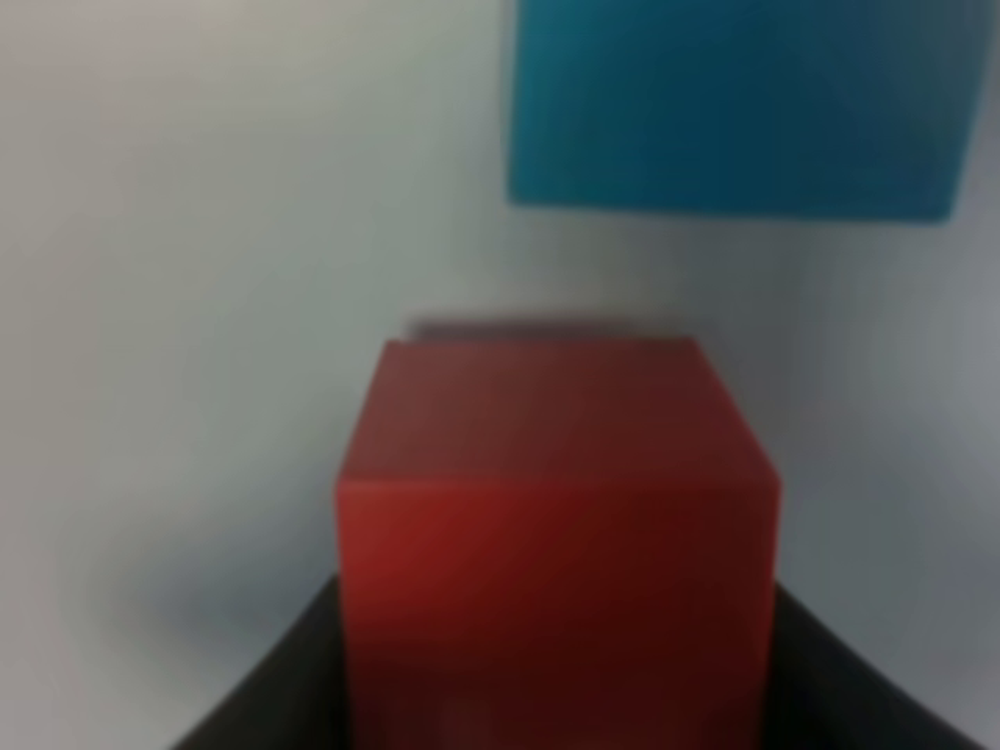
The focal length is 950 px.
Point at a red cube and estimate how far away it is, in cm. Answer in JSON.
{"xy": [555, 486], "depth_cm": 9.3}
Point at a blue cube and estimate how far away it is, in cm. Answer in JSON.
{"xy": [735, 102], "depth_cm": 10.9}
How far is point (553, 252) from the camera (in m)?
0.122
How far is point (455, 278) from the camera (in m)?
0.123
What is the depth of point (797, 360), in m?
0.132
